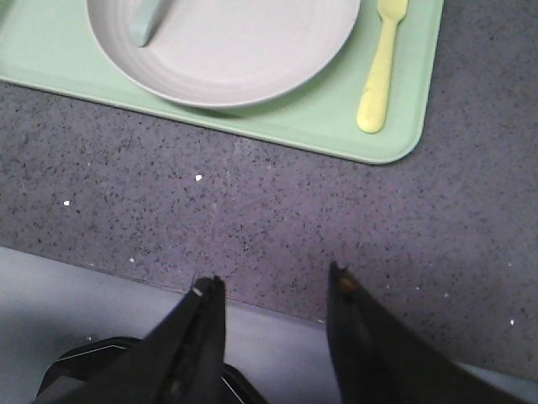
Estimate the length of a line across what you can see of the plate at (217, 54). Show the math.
Physical span: about 17.7 cm
Edge pixels: (106, 54), (335, 54)
Span in the image = 335 - 106 = 229 px
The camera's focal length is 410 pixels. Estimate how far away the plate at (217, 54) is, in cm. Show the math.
Distance from the camera = focal length * physical span / span in the image = 410 * 17.7 / 229 = 31.7 cm
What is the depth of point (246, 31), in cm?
35.4
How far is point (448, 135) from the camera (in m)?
0.33
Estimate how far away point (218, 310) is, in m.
0.10
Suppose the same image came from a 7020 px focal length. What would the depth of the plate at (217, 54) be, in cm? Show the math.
Distance from the camera = focal length * physical span / span in the image = 7020 * 17.7 / 229 = 542.6 cm
